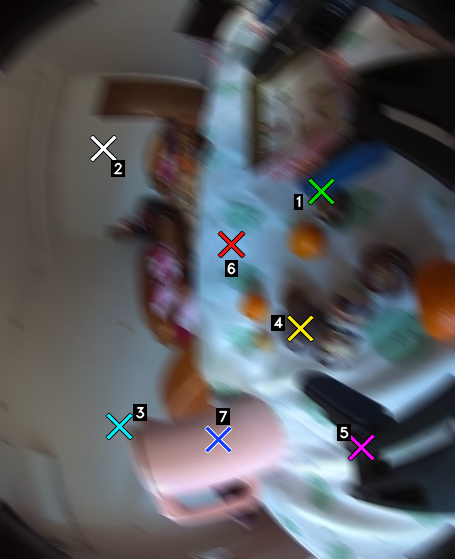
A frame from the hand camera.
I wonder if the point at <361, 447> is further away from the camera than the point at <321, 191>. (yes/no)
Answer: no
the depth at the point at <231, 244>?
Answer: 32.5 cm
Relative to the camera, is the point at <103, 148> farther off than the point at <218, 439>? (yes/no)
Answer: yes
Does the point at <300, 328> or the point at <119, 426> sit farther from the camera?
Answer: the point at <119, 426>
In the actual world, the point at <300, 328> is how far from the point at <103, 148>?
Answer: 470.5 cm
